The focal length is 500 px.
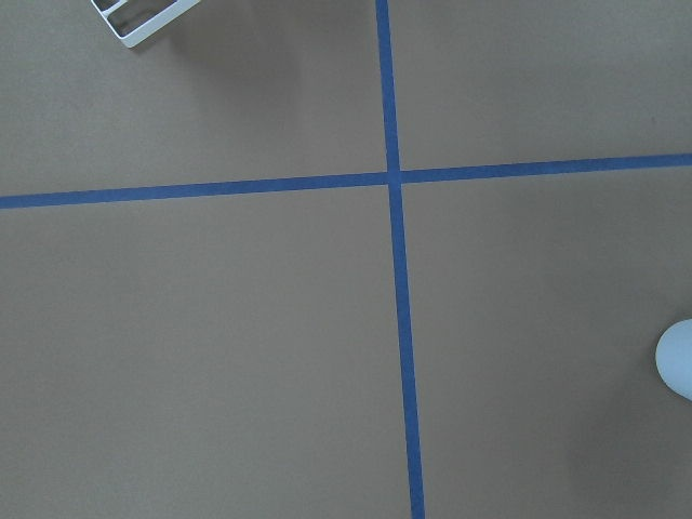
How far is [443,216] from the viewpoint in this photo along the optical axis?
388 mm

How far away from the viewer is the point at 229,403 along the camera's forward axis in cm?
38.1

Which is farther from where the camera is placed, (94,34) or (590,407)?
(94,34)

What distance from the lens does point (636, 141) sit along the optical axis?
38.9 cm

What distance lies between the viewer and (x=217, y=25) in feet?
1.321

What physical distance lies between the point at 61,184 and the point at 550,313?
0.393 metres

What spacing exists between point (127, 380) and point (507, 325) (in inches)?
11.51

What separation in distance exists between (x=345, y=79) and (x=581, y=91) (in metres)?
0.185

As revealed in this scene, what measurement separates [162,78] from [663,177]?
0.399 meters

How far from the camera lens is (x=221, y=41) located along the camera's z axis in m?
0.402

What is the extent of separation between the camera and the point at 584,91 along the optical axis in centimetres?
39.3

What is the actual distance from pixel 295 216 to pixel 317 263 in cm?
4.0

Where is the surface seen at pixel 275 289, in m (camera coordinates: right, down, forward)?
(-0.055, 0.021, 0.386)

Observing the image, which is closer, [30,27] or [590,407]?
[590,407]

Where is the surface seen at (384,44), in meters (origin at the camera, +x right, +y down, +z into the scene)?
(0.030, -0.173, 0.399)

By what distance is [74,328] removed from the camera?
0.387 m

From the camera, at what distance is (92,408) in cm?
38.2

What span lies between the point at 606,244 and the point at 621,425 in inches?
5.34

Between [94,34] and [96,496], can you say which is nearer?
[96,496]

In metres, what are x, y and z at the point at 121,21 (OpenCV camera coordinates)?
(-0.181, -0.194, 0.403)

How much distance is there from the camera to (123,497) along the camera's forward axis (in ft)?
1.237
